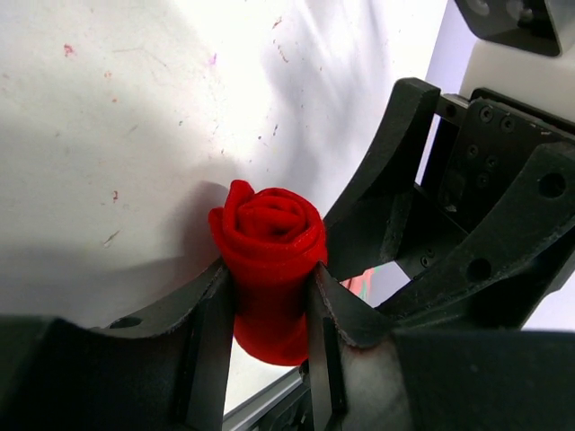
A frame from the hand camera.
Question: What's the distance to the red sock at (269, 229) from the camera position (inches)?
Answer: That's 4.7in.

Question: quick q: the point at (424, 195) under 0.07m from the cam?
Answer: No

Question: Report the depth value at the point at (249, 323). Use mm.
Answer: 135mm from the camera.

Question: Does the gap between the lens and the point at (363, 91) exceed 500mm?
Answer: No

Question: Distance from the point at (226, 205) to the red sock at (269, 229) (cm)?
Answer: approx 1.9cm

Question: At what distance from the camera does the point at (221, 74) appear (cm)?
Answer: I'd estimate 14.2cm.

